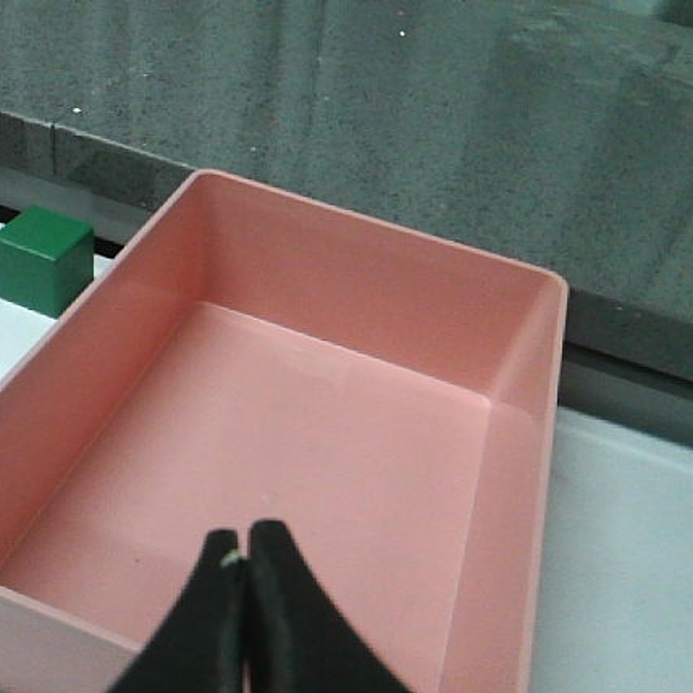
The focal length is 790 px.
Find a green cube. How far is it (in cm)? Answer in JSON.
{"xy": [44, 249], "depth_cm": 51.0}
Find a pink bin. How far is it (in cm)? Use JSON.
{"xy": [335, 372], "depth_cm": 52.7}
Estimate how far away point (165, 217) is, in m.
0.46
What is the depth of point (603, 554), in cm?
45.1
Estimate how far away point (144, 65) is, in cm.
62.5
